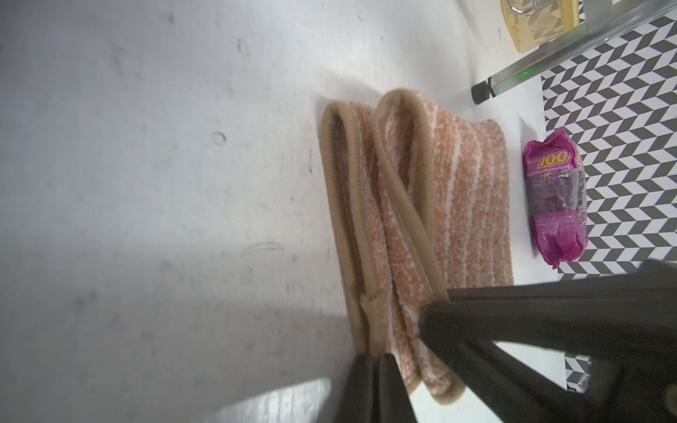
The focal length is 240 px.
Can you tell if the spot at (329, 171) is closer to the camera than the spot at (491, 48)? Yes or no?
Yes
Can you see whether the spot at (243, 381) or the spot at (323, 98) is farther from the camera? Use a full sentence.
Between the spot at (323, 98) and the spot at (243, 381), the one that lies farther from the camera is the spot at (323, 98).
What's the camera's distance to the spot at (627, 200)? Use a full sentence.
The range from the camera to the spot at (627, 200) is 48.5 centimetres.
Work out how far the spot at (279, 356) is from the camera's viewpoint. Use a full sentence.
The estimated depth of the spot at (279, 356) from the camera is 7.6 centimetres.
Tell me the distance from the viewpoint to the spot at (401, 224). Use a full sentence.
The z-distance from the camera to the spot at (401, 224) is 9.3 centimetres.
